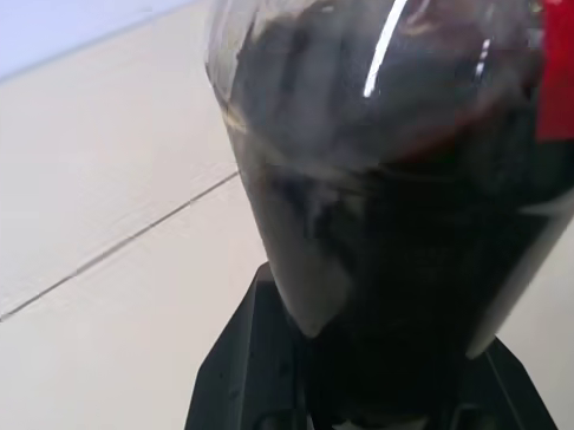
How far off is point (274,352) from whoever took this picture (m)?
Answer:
0.066
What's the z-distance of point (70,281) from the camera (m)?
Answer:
0.258
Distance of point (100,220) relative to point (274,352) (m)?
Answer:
0.256
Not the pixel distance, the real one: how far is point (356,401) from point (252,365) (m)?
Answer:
0.015
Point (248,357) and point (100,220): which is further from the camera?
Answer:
point (100,220)
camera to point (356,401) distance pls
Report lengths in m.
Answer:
0.064
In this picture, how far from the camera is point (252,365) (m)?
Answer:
0.064
